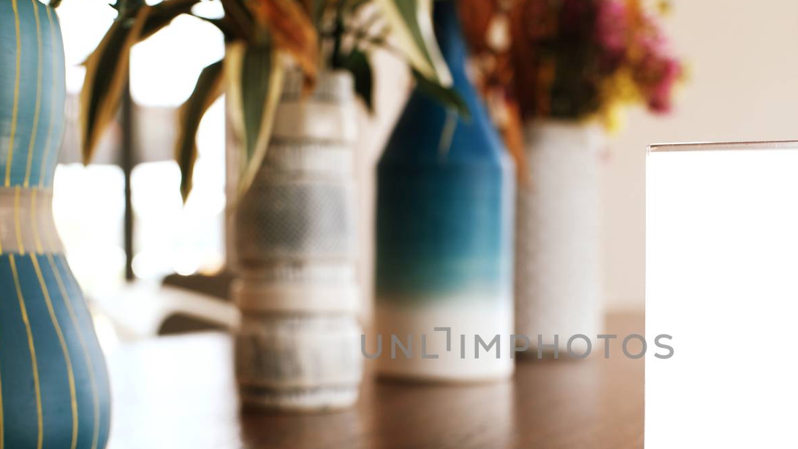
**Question:** Along the camera's viewing axis, how much farther is the blue and white vase at (444, 236) than the blank white card in holder at (773, 365) in inches? Leave out the unit.
**Answer:** 21.3

**Question:** How far does the white patterned bottle vase at (302, 256) lie from the point of view of this shot in inches? Leave out the unit.
**Answer:** 37.1

**Question:** Tell me the distance from the camera to the point at (339, 353). [inches] Leave out the unit.
**Answer:** 37.4

**Question:** Tell me whether the point at (545, 5) is closer to the camera than the point at (683, 432). Reply YES or NO.
**Answer:** NO

**Question:** Let me know the depth of the point at (299, 323). [inches] Leave out the unit.
**Answer:** 37.0

**Question:** Kindly provide the distance between the blank white card in holder at (773, 365) and the white patterned bottle vase at (302, 256). [inches] Leave out the unit.
**Answer:** 18.2

